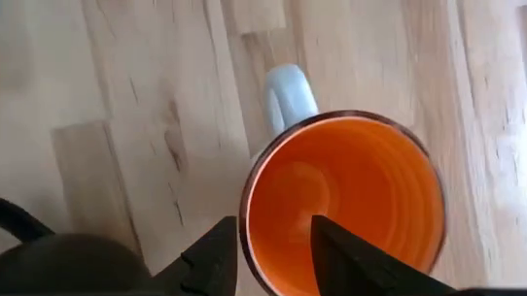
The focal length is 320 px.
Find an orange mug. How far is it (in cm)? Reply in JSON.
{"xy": [349, 194], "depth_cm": 20.1}
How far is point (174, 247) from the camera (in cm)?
22.4
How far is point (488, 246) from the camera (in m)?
0.243
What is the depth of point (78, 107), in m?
0.217
